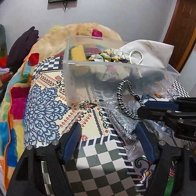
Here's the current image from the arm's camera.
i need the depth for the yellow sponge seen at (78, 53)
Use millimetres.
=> 162 millimetres
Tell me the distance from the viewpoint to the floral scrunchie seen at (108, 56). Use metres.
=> 0.184 metres
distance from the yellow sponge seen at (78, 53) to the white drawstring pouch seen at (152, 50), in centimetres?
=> 14.7 centimetres
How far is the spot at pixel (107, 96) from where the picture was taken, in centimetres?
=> 17.0 centimetres
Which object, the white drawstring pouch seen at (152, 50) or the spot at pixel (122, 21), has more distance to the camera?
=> the spot at pixel (122, 21)
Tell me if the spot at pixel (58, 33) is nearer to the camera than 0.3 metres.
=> no
